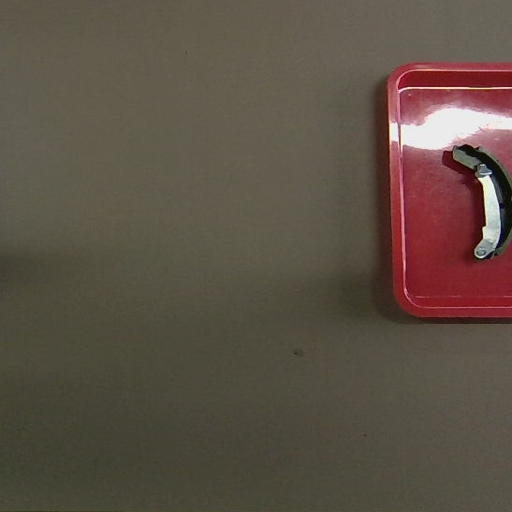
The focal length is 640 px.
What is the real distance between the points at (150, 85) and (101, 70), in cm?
7.0
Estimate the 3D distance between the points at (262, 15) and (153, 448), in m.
0.59
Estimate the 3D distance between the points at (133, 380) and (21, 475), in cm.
18.3
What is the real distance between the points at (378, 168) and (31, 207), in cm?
46.9
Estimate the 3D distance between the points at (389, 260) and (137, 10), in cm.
48.0
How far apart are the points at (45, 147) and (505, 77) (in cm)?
62.5
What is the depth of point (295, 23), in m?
0.89
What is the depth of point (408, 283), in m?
0.83
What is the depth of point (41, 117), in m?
0.88
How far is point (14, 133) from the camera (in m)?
0.88
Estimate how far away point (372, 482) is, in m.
0.81
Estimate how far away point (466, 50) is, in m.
0.88
